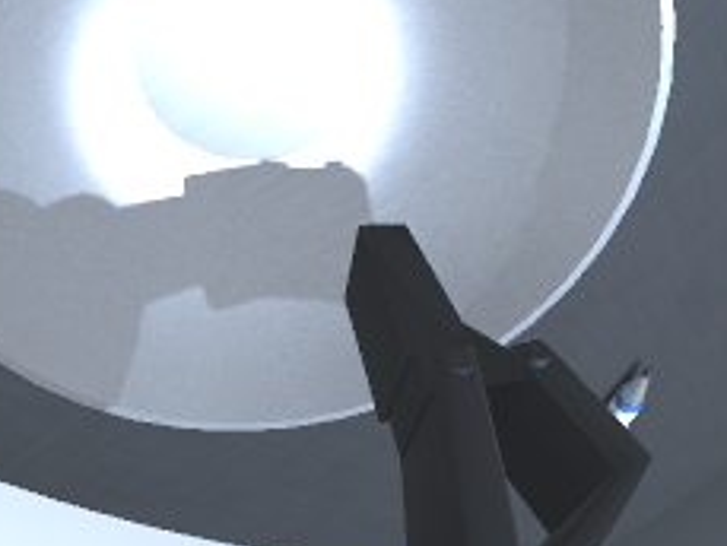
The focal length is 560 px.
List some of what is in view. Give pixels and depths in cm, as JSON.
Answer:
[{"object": "bowl", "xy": [249, 33], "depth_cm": 10.7}]

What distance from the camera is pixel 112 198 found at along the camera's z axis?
11.5 cm

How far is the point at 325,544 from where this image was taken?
12.89 inches

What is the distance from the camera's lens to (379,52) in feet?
0.389

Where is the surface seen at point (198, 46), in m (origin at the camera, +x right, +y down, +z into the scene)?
(-0.032, -0.047, 0.106)

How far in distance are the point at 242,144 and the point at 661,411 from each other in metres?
0.329

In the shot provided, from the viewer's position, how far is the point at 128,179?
0.117 m

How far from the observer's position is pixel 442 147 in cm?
13.0

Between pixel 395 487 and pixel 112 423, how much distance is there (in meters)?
0.156

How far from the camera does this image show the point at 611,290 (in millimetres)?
215

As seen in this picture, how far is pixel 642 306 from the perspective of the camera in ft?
0.761

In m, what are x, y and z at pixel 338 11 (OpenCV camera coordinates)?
(-0.003, -0.054, 0.109)

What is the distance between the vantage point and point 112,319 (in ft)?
0.374
